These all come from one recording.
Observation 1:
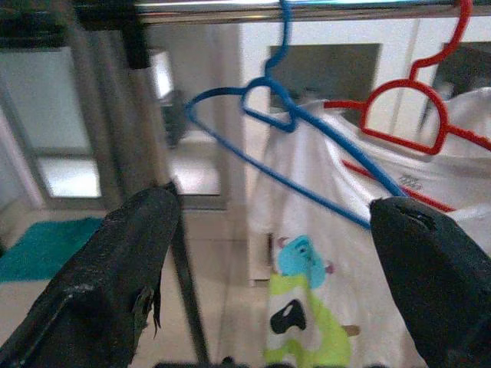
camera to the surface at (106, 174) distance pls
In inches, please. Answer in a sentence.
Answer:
The distance from the camera to the surface at (106, 174) comes out to 43.3 inches.
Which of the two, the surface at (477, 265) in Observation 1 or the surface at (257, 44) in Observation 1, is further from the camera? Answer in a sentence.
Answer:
Comparing the surface at (257, 44) in Observation 1 and the surface at (477, 265) in Observation 1, the more distant object is the surface at (257, 44) in Observation 1.
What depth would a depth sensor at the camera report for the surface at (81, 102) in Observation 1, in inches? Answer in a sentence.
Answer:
From where the picture was taken, the surface at (81, 102) in Observation 1 is about 38.2 inches away.
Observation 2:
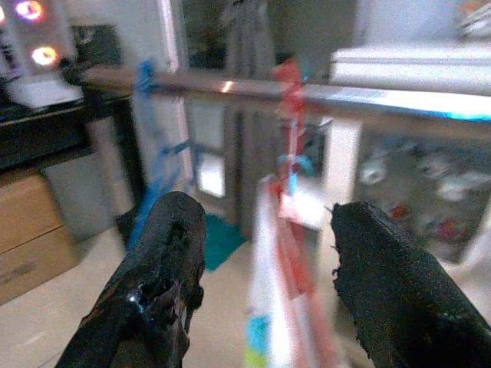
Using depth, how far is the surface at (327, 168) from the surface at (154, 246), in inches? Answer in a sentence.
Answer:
The distance separating the surface at (327, 168) and the surface at (154, 246) is roughly 26.4 inches.
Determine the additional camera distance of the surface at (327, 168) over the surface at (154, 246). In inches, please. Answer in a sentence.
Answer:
The distance from the camera to the surface at (327, 168) exceeds that to the surface at (154, 246) by 25.0 inches.
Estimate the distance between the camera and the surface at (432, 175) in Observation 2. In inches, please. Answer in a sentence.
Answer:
The depth of the surface at (432, 175) in Observation 2 is 24.9 inches.
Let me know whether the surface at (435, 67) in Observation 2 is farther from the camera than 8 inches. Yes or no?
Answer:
Yes.
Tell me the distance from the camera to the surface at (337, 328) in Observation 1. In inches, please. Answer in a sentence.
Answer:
The depth of the surface at (337, 328) in Observation 1 is 19.6 inches.
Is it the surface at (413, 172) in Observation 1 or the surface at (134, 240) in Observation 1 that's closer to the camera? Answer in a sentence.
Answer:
Between the surface at (413, 172) in Observation 1 and the surface at (134, 240) in Observation 1, the one closer to the camera is the surface at (134, 240) in Observation 1.
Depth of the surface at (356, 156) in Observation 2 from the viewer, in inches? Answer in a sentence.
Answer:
The depth of the surface at (356, 156) in Observation 2 is 25.5 inches.
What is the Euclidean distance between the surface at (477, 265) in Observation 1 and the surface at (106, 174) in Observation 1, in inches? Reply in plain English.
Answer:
Straight-line distance, the surface at (477, 265) in Observation 1 to the surface at (106, 174) in Observation 1: 46.2 inches.
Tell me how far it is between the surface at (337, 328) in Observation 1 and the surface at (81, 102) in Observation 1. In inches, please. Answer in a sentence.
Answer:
The real-world distance between the surface at (337, 328) in Observation 1 and the surface at (81, 102) in Observation 1 is approximately 37.6 inches.
